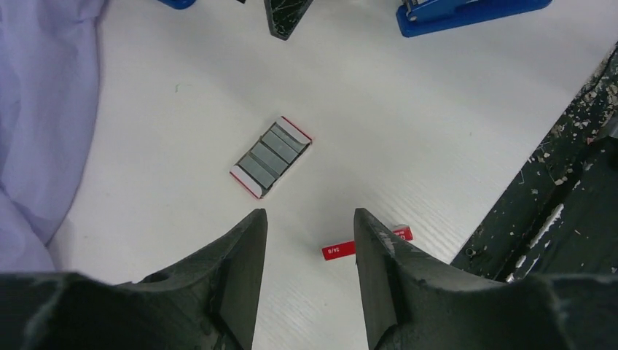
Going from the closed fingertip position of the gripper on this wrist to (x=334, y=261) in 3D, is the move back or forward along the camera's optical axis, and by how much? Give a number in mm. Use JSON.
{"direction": "forward", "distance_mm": 121}

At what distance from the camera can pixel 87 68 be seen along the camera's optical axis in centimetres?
31.8

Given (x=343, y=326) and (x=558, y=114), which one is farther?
(x=558, y=114)

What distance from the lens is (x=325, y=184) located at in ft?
0.937

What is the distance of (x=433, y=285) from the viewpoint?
0.203 ft

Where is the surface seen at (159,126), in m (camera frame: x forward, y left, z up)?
(0.312, 0.154, 0.049)

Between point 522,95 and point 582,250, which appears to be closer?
point 582,250

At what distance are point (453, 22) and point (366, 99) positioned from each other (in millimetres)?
114

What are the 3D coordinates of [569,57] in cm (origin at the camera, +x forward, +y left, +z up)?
(29.1, -23.9, 11.1)

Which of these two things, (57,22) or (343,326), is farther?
(57,22)

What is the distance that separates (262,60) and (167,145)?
0.413 feet

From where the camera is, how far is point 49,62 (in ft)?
0.960

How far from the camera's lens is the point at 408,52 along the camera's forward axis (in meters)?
0.306

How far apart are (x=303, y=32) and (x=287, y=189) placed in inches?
6.39

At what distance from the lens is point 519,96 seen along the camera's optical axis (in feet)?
0.943

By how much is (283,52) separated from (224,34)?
68 millimetres

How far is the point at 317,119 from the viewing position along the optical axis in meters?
0.299

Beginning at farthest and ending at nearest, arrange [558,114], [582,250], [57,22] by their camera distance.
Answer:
[57,22] → [558,114] → [582,250]

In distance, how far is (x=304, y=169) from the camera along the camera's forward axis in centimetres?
29.0

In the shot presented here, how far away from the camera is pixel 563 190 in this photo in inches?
10.71

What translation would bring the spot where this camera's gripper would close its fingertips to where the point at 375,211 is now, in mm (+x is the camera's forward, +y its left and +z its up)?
(128, -56, -12)

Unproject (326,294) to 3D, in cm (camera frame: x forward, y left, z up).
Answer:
(26.6, -1.0, -10.0)

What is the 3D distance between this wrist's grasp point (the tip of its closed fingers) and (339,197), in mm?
135

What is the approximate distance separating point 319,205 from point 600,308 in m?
0.252

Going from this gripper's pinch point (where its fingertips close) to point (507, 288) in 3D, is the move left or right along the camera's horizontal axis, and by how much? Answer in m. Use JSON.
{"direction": "right", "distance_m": 0.026}

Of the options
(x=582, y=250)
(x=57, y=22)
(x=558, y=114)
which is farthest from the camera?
(x=57, y=22)

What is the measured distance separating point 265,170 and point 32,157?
0.209 meters
